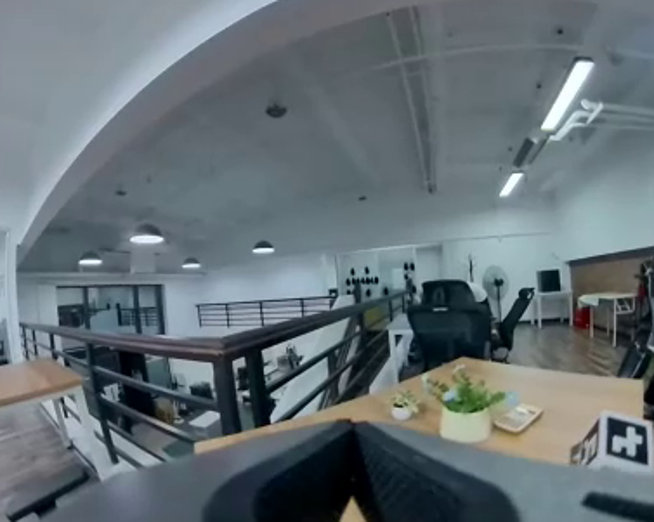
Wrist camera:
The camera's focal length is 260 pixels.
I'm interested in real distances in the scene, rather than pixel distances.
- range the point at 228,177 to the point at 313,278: 2.67 m
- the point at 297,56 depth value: 2.34 m
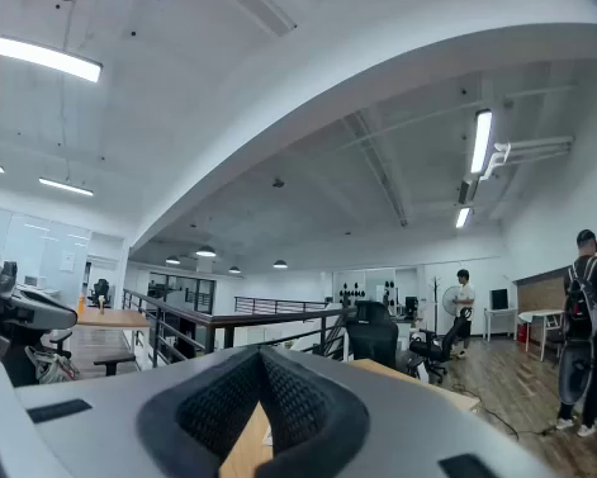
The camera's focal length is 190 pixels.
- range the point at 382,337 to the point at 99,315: 2.83 m
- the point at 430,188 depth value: 3.89 m
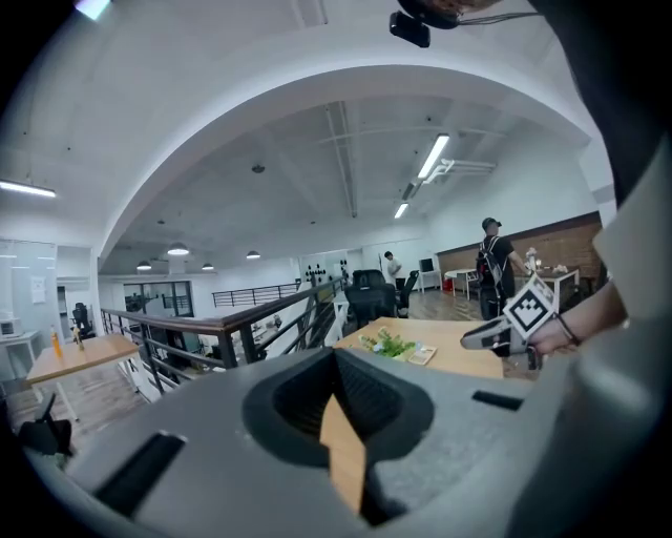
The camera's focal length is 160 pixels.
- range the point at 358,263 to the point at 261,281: 3.47 m
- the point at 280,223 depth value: 5.48 m
